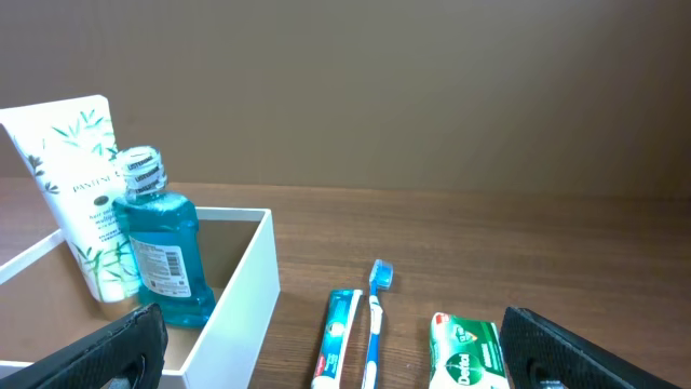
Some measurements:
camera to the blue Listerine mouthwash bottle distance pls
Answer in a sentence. That's 28.2 cm.
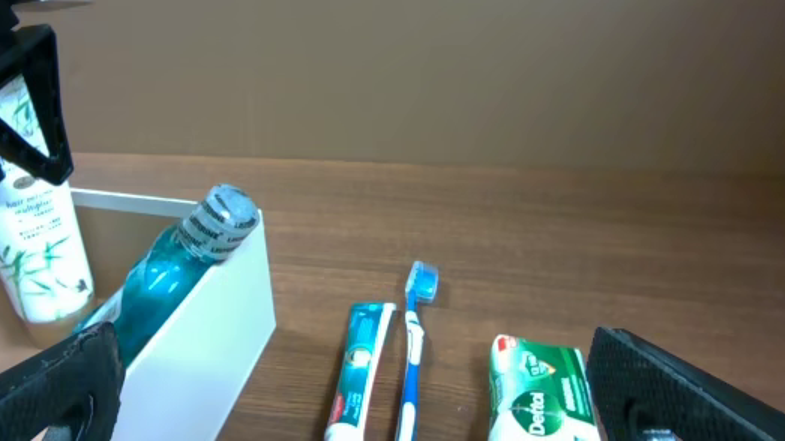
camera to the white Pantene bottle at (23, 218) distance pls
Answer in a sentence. That's 30.6 cm.
